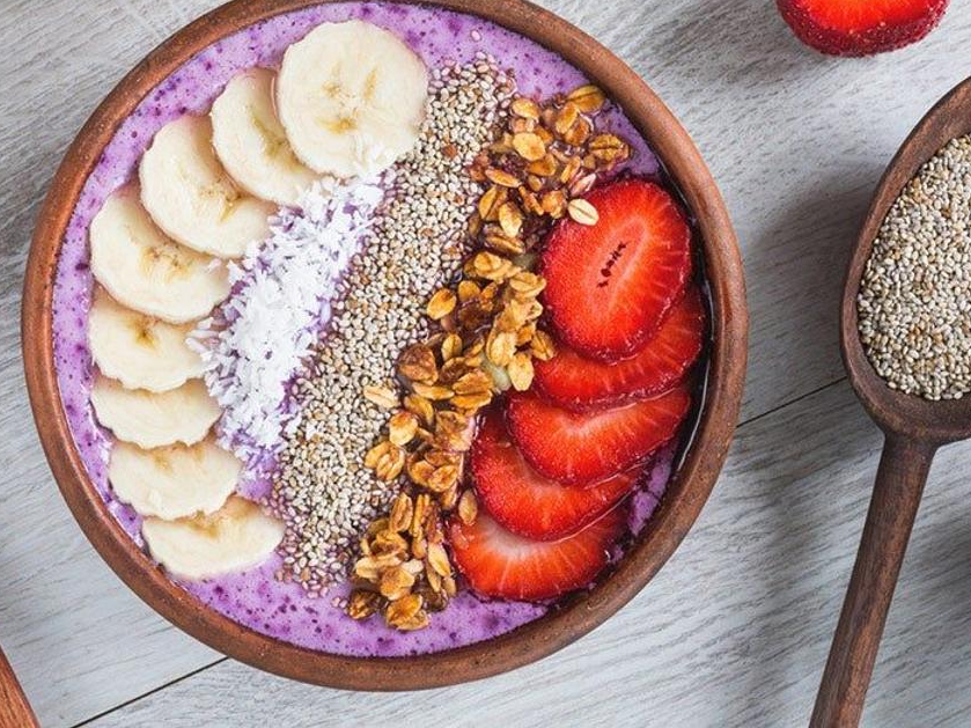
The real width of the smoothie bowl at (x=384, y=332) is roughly 154 millimeters.
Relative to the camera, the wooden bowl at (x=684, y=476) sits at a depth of 440 millimeters.
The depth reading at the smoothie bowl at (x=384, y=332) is 445 millimeters.
